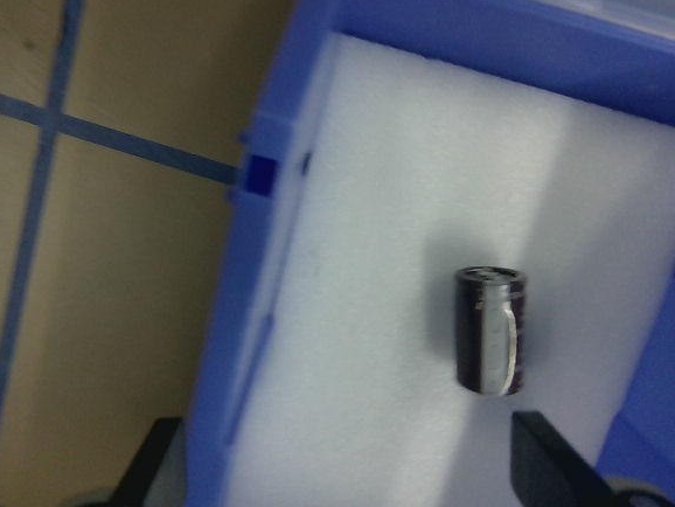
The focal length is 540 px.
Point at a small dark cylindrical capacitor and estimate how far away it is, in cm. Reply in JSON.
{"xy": [492, 328], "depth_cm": 25.4}
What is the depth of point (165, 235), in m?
0.276
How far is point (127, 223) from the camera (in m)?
0.275
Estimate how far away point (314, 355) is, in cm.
28.5
